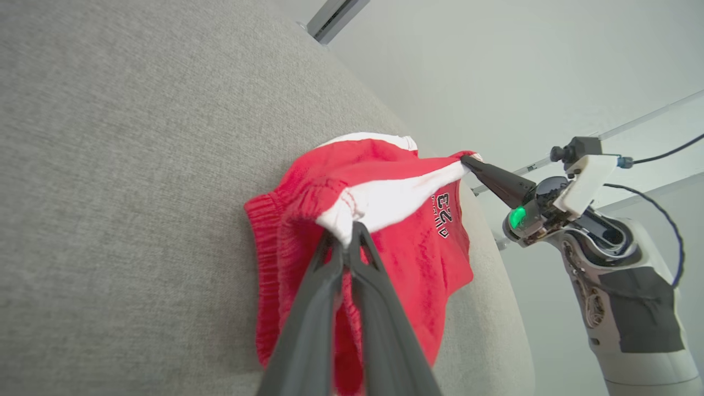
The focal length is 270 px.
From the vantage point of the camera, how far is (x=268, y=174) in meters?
0.17

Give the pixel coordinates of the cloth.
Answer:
(385, 198)

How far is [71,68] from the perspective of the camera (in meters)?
0.11

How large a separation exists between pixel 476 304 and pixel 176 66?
16.90 inches

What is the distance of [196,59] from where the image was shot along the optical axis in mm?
167

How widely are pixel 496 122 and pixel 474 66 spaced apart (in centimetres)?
26.8

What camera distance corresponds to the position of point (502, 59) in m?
0.74

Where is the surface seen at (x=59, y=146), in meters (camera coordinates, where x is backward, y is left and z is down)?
(-0.100, 0.118, -0.024)

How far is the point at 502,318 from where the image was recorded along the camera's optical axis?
459 mm

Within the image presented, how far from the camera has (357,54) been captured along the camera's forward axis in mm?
692

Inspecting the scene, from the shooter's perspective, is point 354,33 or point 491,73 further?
point 491,73

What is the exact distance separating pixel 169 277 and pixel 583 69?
3.633ft

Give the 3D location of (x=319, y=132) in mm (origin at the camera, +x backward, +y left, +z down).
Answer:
(-237, 31, -65)

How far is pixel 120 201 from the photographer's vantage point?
11.0 cm

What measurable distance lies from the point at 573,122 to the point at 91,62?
127.5 centimetres

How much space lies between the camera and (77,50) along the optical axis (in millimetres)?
116

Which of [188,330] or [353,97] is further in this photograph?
[353,97]

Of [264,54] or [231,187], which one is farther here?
[264,54]
